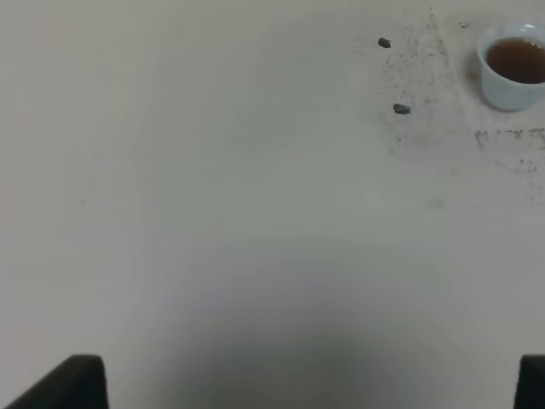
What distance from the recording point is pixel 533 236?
1.258 ft

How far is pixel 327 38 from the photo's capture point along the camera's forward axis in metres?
0.475

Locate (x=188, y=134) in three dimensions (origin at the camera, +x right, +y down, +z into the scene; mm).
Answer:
(-53, -45, 425)

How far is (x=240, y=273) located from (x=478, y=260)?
136mm

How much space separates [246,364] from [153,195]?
12.0 cm

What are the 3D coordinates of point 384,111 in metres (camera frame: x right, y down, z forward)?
(0.075, -0.062, 0.437)

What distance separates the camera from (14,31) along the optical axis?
1.555 ft

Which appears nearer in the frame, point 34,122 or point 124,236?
point 124,236

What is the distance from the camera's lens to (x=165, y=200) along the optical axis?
1.300 ft

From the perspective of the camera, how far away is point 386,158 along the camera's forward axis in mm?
416

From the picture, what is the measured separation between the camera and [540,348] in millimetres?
345

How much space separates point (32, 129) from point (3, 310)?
0.124m

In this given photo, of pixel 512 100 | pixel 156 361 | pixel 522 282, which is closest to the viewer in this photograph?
pixel 156 361

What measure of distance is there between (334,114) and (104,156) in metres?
0.149

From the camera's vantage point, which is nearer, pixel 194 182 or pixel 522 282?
pixel 522 282

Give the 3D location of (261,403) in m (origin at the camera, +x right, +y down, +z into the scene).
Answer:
(-0.005, 0.099, 0.329)

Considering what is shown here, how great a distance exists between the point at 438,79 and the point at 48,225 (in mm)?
271

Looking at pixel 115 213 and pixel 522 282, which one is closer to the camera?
pixel 522 282

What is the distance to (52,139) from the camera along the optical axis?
1.379 ft

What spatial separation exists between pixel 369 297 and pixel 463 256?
2.47 inches

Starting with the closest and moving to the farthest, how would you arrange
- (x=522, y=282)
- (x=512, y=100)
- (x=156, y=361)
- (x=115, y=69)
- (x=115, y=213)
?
(x=156, y=361) < (x=522, y=282) < (x=115, y=213) < (x=512, y=100) < (x=115, y=69)

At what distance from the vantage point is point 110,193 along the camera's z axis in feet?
1.308

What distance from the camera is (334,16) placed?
0.488 meters
